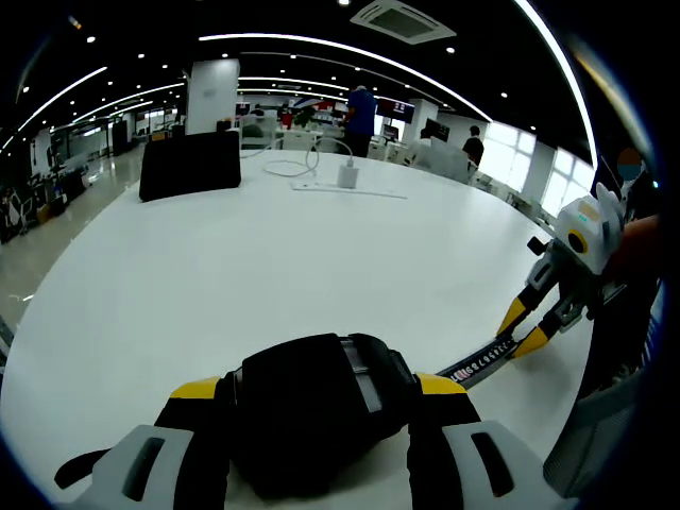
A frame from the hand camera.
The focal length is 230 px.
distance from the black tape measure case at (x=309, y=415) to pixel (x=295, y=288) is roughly 15.8 centimeters
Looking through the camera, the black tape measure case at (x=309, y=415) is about 6.0 centimeters away.
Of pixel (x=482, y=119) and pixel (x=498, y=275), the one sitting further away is pixel (x=482, y=119).
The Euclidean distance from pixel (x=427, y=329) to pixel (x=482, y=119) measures 703.2 centimeters.
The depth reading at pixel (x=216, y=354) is 14.3 centimeters.
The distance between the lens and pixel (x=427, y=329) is 19.4 centimeters.
